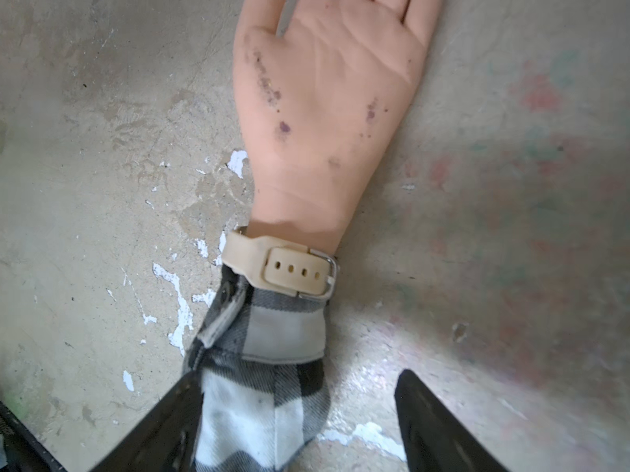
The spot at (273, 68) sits 11.2 centimeters from the camera.
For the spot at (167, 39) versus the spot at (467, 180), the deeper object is the spot at (167, 39).
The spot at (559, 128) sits 12.1 centimeters from the camera.
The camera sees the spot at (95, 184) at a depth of 23.2 centimeters.
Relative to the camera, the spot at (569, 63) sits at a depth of 11.9 centimeters.
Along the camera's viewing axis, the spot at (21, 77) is 27.8 centimeters out.
